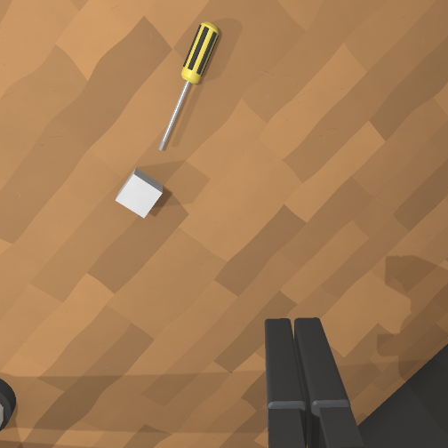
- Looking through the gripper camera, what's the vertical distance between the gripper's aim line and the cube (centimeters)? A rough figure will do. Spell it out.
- two centimetres up
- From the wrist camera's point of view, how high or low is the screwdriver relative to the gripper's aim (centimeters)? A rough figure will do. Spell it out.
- fourteen centimetres up
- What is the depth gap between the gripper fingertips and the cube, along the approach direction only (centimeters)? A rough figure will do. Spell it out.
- twenty-seven centimetres
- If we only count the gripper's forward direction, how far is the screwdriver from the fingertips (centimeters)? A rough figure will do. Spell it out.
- twenty-seven centimetres
